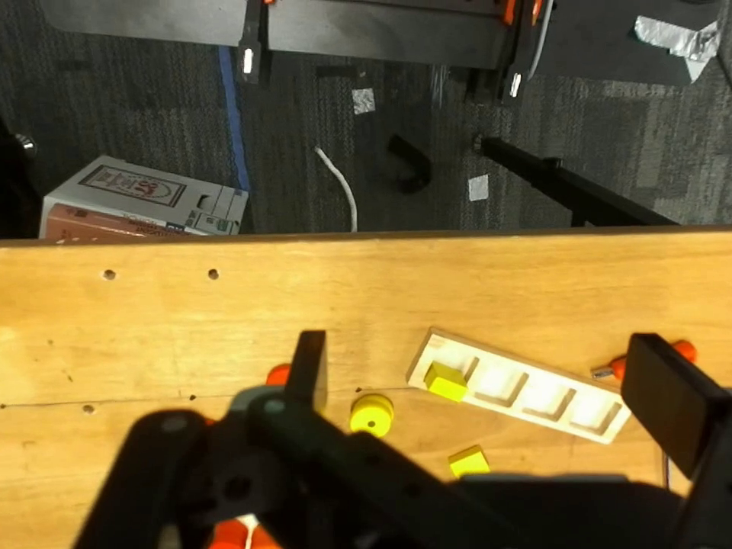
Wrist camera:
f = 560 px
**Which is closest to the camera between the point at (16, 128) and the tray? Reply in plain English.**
The tray sits closer.

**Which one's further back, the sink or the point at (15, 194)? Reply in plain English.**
I can't see the sink here.

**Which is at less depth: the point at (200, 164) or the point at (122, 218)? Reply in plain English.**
It's the point at (122, 218).

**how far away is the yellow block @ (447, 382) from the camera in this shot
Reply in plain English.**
Depth: 469 mm.

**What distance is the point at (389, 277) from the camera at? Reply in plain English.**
I'd say 463 mm.

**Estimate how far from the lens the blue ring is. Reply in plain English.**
There isn't a blue ring in this view.

